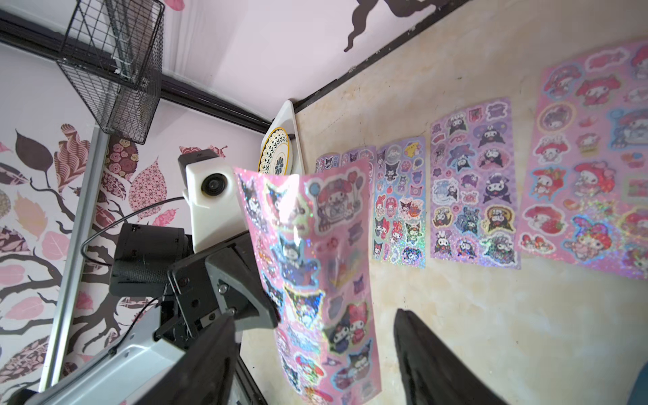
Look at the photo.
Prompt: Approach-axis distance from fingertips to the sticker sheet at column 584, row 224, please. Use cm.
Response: 10 cm more.

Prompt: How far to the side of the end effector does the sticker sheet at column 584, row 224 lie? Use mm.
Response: Estimate: 219 mm to the right.

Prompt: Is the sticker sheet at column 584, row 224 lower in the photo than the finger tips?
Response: No.

